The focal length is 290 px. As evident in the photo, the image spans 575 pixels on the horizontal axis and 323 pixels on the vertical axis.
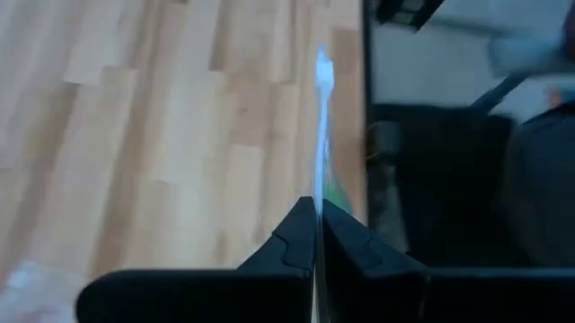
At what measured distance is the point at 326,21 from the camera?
0.470m

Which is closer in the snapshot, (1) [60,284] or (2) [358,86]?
(1) [60,284]

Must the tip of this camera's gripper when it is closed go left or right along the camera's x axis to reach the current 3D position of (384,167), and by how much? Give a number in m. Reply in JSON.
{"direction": "right", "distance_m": 0.112}

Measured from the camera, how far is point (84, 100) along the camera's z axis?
36.9 centimetres

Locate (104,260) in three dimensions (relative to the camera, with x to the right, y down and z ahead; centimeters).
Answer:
(-20.8, 10.9, 32.4)

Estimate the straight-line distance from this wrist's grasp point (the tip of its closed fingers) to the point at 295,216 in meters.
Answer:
0.025

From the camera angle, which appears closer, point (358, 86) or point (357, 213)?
point (357, 213)

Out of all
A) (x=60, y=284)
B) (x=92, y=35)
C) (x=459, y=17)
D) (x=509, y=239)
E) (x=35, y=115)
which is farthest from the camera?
(x=459, y=17)

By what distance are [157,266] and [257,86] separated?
26.5 centimetres

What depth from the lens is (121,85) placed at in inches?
15.07

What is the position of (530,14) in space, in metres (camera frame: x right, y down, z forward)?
(1.334, -0.827, 1.596)

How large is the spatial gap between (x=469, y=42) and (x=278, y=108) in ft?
4.860

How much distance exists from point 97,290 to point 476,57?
5.785ft

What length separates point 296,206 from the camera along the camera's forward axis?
3.77 inches

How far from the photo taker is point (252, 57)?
1.406ft

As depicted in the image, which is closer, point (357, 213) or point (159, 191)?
point (159, 191)

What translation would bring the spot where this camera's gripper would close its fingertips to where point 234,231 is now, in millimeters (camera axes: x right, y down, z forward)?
(-77, 63, 247)

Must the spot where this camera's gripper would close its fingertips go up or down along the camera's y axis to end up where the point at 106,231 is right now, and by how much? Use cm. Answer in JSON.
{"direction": "down", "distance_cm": 5.8}

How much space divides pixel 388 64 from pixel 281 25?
100.5cm

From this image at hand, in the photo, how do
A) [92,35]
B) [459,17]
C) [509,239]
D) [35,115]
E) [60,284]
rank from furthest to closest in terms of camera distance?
[459,17] > [509,239] > [92,35] > [35,115] > [60,284]

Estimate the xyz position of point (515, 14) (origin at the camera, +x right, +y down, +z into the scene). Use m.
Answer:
(1.234, -0.817, 1.575)

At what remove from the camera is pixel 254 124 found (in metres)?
0.400

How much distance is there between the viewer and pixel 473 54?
1427 mm

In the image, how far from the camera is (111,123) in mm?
367

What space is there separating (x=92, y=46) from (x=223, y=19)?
0.184 metres

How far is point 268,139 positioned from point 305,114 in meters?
0.067

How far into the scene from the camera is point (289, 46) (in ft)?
1.461
